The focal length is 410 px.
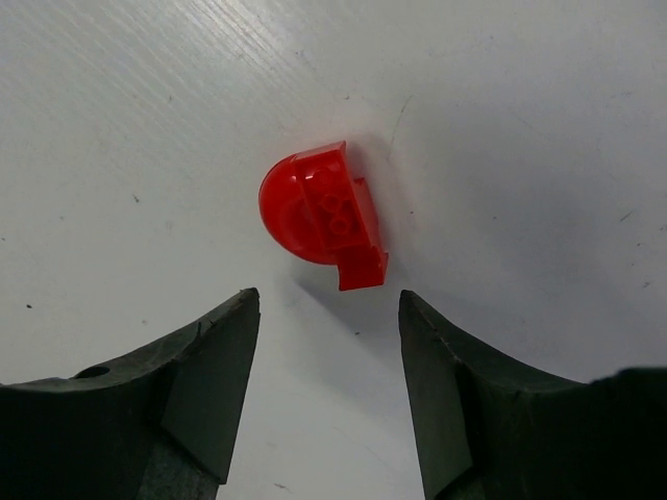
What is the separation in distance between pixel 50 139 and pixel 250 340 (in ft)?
0.366

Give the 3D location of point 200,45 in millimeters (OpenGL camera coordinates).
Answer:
(-44, 64, -128)

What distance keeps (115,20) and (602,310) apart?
19.3 cm

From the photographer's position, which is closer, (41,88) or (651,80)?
(651,80)

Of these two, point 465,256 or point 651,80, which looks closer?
point 651,80

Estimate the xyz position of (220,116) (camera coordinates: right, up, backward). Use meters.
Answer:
(-0.041, 0.045, -0.138)

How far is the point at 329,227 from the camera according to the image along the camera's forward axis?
131 millimetres

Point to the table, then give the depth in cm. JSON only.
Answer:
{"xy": [542, 125], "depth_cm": 12.0}

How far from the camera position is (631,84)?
0.111 meters

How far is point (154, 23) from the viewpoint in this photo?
0.127 m

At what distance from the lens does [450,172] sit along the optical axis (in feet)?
0.436

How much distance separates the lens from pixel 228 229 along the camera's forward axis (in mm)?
162

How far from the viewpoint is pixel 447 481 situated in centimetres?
8.0

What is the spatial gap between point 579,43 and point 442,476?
11.3cm

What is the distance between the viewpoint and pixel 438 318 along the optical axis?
0.369ft

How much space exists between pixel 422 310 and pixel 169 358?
0.068m

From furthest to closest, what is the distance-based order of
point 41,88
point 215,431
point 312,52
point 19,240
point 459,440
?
point 19,240
point 41,88
point 312,52
point 215,431
point 459,440

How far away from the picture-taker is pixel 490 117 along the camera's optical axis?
0.122 metres
